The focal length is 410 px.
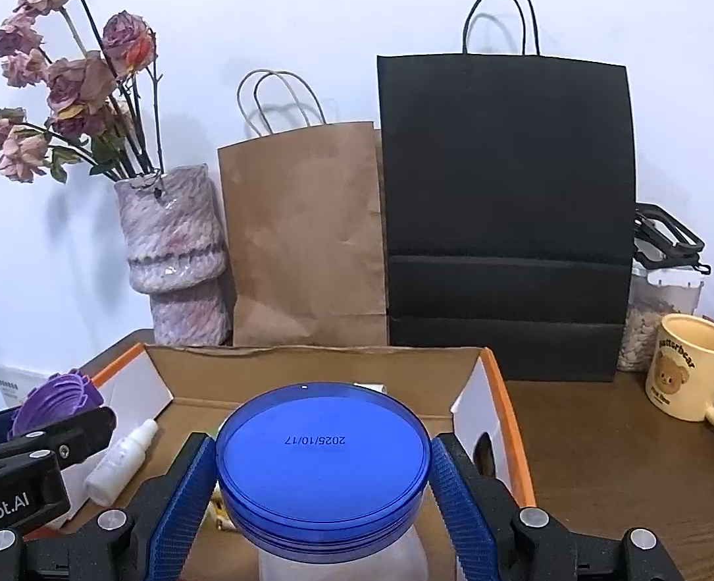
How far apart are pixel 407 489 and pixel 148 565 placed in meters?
0.068

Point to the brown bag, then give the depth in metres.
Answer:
(303,234), 0.450 metres

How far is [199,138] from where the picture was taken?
1.652 feet

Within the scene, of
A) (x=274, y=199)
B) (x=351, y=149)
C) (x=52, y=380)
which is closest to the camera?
(x=52, y=380)

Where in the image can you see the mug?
(691, 376)

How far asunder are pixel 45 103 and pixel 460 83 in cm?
72.2

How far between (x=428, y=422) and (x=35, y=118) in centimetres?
84.6

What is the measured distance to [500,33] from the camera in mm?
390

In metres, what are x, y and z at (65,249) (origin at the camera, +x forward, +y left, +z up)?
(0.622, 0.549, 0.093)

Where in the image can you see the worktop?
(659,478)

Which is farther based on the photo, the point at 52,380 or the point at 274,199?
the point at 274,199

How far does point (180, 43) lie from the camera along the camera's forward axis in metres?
0.461

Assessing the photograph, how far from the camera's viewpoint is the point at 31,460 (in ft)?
0.246

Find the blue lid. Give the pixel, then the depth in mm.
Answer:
[323,452], 109 mm

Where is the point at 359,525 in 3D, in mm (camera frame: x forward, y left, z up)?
(86, -2, -56)

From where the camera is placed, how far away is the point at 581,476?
0.249m

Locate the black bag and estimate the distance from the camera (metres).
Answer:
[507, 201], 0.353 metres

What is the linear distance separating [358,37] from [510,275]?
0.327 meters

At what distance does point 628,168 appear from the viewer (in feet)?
1.016

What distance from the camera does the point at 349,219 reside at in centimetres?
43.5

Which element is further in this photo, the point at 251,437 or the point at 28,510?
the point at 251,437

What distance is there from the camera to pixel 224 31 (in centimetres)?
44.7
